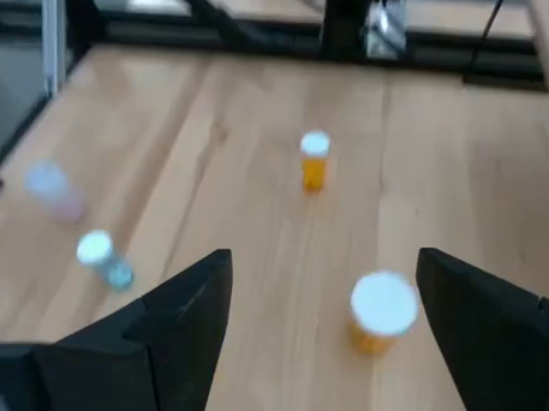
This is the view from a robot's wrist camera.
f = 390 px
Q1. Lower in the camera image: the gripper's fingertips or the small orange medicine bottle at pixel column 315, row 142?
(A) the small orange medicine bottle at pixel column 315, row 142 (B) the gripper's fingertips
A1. (B) the gripper's fingertips

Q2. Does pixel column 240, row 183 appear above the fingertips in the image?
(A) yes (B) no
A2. (A) yes

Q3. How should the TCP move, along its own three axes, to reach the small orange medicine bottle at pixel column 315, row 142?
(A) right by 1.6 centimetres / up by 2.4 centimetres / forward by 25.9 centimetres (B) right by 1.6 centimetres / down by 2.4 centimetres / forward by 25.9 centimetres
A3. (B) right by 1.6 centimetres / down by 2.4 centimetres / forward by 25.9 centimetres

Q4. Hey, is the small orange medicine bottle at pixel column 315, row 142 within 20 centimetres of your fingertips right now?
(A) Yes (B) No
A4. (B) No

